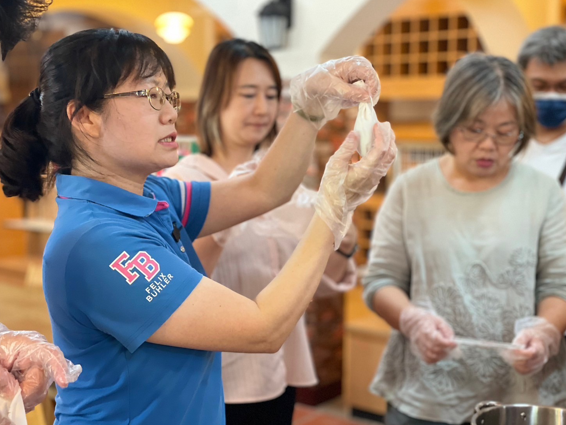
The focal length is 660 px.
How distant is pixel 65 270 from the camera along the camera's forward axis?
3.43 ft

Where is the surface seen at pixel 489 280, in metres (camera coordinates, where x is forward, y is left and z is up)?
(1.86, -0.59, -0.19)

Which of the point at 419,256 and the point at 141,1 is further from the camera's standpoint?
the point at 141,1

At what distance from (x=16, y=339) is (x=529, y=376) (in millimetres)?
1398

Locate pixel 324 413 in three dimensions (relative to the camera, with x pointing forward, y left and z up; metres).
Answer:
(4.55, -0.29, -1.40)

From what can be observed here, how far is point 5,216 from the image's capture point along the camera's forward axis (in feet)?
26.8

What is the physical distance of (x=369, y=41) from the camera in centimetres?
525

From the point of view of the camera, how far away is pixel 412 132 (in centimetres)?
520

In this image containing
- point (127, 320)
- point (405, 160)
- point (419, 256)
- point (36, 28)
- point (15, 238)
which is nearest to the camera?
point (127, 320)

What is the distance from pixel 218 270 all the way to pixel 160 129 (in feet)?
2.54

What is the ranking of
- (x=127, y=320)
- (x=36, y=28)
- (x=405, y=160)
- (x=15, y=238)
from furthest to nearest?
1. (x=15, y=238)
2. (x=405, y=160)
3. (x=36, y=28)
4. (x=127, y=320)

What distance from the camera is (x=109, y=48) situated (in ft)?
3.70

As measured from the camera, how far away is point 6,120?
120 cm

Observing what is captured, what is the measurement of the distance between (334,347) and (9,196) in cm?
381

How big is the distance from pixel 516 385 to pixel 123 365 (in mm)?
1216

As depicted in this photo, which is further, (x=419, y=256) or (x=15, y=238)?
(x=15, y=238)

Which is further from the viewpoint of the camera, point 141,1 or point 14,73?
point 14,73

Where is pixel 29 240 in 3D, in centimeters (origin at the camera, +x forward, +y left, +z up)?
(759, 294, -32)

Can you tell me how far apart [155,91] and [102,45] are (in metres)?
0.12

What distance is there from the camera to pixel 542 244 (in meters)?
1.87

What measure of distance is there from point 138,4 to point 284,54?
1.71 m

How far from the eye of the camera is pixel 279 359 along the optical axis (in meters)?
1.93

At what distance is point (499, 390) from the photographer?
6.12 ft
